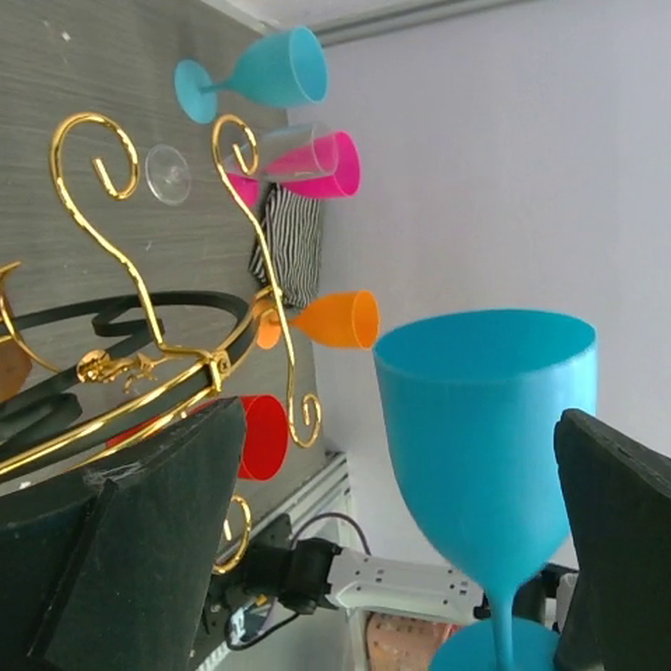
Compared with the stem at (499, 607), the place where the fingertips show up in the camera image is higher.
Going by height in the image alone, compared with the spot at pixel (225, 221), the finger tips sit lower.
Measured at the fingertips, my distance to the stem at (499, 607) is 12.8 centimetres.
